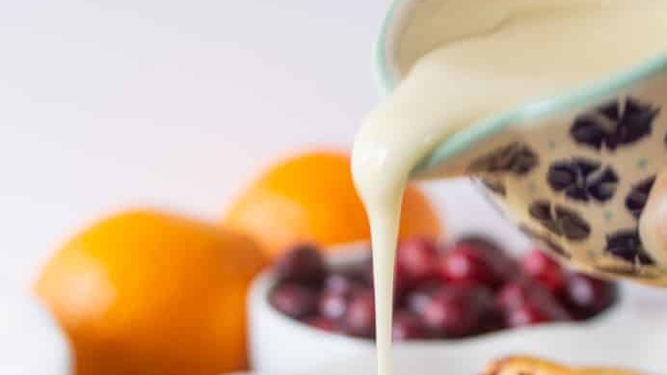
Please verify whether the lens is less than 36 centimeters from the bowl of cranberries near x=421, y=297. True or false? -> False.
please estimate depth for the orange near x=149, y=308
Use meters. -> 0.645 meters.
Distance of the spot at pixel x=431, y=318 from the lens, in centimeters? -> 60.9 centimeters.
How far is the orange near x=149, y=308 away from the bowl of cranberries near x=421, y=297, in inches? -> 3.2 inches.
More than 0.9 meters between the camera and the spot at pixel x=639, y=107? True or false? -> False.
